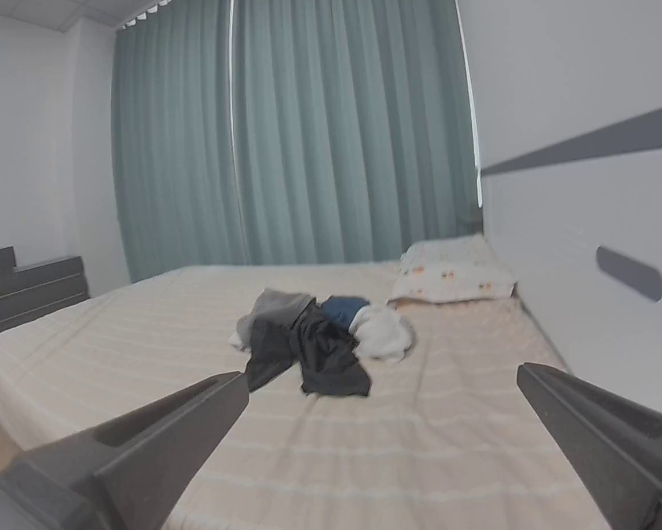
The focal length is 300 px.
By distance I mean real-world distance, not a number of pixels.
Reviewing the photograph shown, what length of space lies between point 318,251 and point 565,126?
1.796 meters

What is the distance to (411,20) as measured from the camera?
148.9 centimetres

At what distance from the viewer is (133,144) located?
8.238ft

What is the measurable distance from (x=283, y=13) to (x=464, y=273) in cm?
221.0

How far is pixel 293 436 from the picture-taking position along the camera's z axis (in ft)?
1.619

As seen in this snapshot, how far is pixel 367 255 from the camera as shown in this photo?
2000mm

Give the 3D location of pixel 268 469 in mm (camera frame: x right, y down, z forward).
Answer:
(-104, 319, 425)

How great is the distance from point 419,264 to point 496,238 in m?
0.344

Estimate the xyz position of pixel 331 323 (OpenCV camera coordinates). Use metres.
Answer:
(0.001, 0.153, 0.773)

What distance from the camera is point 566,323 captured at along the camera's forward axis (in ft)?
1.493

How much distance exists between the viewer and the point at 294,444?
0.472m

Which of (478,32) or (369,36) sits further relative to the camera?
(369,36)

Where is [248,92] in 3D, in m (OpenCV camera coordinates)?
(-0.654, -1.260, 1.986)

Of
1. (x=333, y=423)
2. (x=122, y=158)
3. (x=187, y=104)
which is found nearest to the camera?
(x=333, y=423)

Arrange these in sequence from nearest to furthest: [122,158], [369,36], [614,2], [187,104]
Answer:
[614,2]
[369,36]
[187,104]
[122,158]

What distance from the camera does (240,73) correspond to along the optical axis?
1972mm

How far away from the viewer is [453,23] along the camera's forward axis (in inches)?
55.07

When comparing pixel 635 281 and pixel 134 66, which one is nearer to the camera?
pixel 635 281

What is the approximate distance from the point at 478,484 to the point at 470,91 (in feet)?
6.267

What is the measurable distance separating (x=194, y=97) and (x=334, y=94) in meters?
1.251

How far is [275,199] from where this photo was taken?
211.9cm

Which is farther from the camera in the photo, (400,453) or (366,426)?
(366,426)

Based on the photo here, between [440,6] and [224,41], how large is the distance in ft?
5.510
